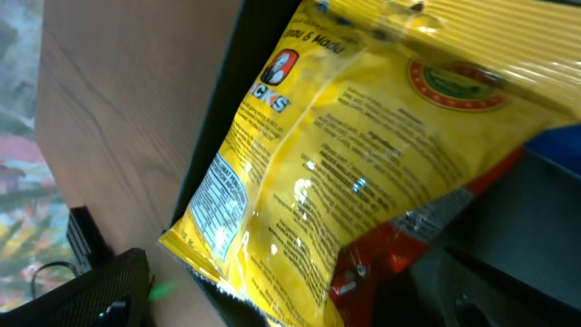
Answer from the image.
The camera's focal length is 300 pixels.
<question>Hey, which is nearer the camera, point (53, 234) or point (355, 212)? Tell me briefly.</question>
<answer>Between point (53, 234) and point (355, 212), the one closer to the camera is point (355, 212).</answer>
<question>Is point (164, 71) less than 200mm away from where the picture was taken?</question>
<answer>No.</answer>
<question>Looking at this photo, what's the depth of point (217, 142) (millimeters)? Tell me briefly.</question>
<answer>The camera is separated from point (217, 142) by 144mm.</answer>
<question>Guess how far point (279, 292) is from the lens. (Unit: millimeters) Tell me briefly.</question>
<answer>Point (279, 292) sits 106mm from the camera.</answer>
